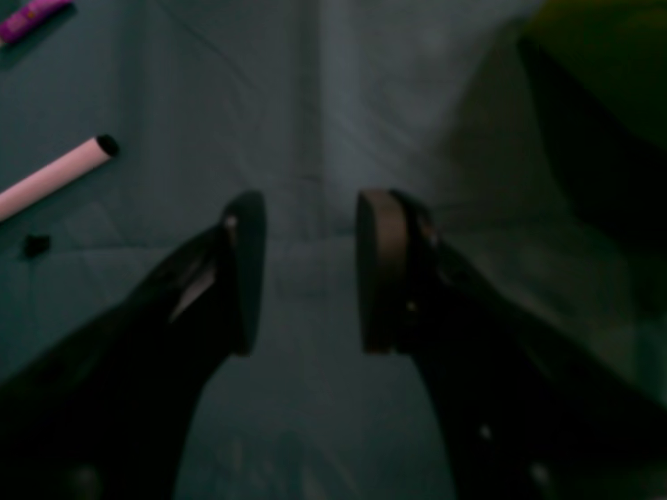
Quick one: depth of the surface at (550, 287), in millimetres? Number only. 215
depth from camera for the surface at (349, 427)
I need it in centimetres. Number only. 21.8
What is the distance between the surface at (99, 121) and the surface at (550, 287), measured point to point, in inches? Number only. 13.0
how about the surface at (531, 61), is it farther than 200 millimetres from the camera yes
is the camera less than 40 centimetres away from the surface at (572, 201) yes
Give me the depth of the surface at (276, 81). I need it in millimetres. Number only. 266
